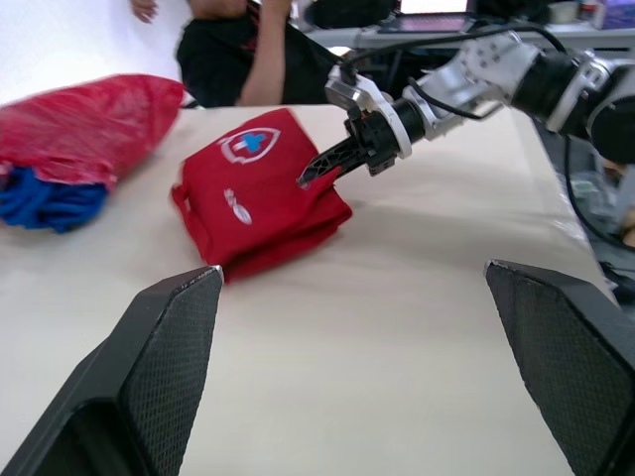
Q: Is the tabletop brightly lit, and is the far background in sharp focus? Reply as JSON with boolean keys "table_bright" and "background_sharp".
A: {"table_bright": true, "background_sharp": false}
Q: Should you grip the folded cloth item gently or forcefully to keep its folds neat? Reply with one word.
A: Gently
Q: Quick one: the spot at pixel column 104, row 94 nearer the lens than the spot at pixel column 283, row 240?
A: No
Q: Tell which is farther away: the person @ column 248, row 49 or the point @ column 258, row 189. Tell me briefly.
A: The person, by depth.
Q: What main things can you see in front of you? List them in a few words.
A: Folded red fabric, red and blue bundle, robot arm, table, person in black
